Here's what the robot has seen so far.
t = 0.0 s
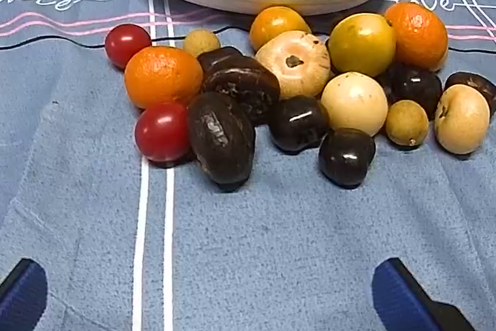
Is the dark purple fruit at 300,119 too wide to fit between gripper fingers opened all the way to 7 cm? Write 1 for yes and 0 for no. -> 0
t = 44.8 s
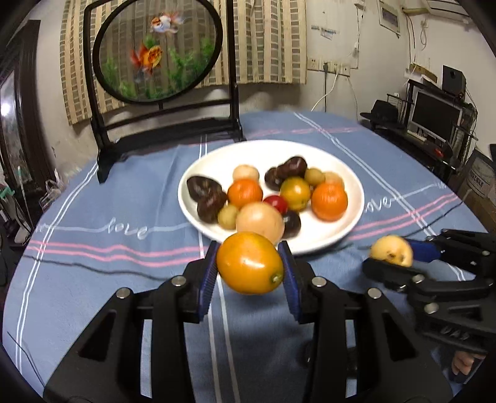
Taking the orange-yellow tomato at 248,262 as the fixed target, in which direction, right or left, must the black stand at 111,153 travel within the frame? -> right
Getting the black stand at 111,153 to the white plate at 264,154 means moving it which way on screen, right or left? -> right
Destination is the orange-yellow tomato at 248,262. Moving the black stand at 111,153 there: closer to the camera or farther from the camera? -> closer
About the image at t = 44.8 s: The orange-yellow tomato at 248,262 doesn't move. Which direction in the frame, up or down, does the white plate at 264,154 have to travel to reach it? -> down
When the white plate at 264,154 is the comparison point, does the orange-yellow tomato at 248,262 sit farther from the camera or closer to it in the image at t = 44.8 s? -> closer
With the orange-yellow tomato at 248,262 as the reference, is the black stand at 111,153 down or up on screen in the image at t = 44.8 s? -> up
